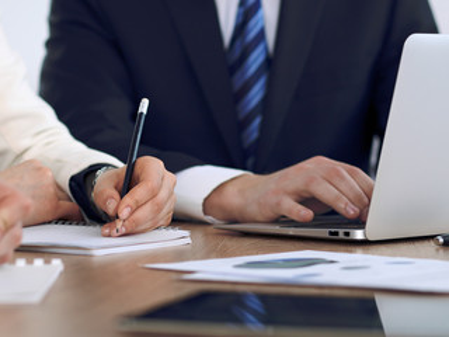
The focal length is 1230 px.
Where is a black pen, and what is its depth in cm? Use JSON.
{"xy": [133, 145], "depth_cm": 129.4}
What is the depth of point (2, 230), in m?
0.96
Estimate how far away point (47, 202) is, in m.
1.41
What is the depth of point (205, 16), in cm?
187.5
